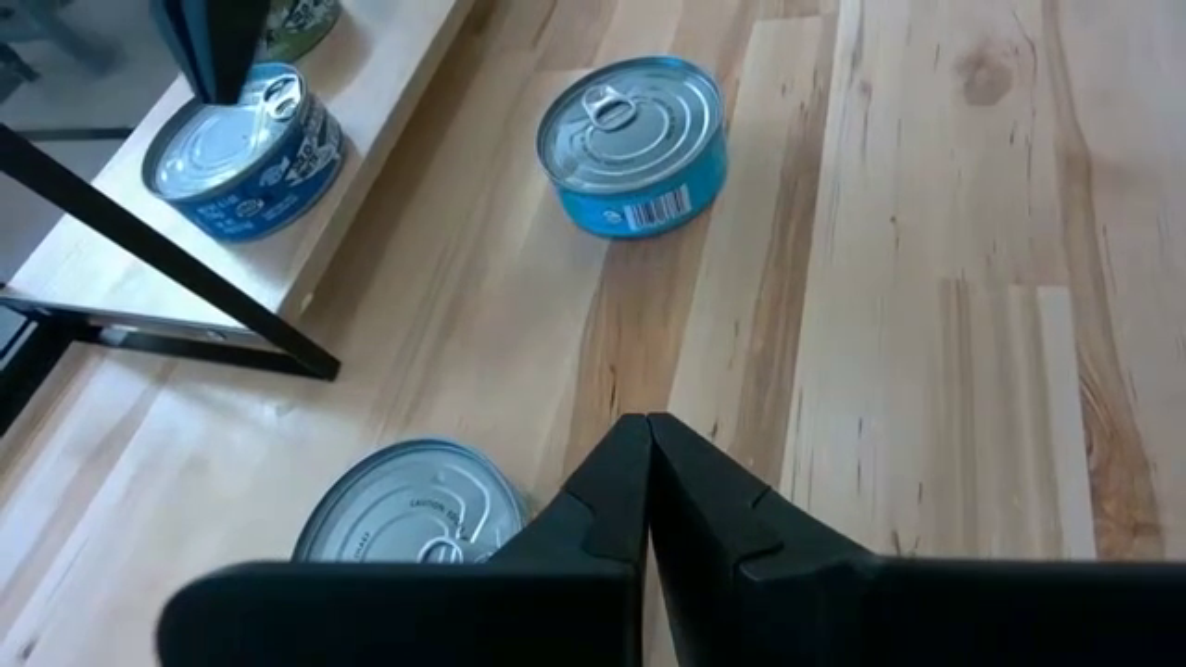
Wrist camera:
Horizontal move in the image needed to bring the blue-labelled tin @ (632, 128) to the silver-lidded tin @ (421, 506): left.
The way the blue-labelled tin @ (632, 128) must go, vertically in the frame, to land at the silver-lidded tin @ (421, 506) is down.
